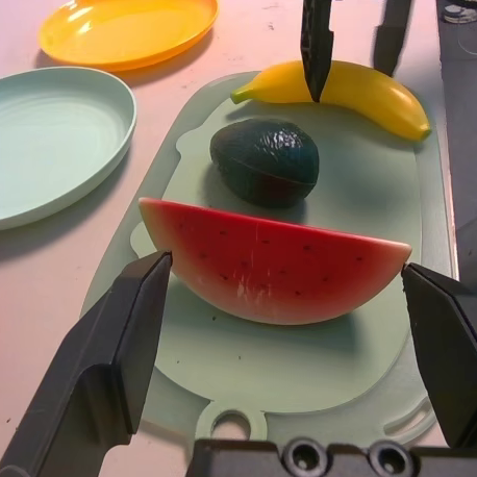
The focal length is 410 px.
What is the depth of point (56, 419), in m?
0.07
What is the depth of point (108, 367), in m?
0.08
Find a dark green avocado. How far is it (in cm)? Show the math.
Position in the image: (266, 158)
Edge pixels: (264, 119), (264, 206)
Size in the image = 206 - 119 = 87 px
Real size ≈ 5.7 cm
Distance = focal length * real size / size in the image = 410 * 5.7 / 87 = 26.9 cm
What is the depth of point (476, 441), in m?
0.09
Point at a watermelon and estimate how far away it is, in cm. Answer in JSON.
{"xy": [260, 269], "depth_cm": 19.1}
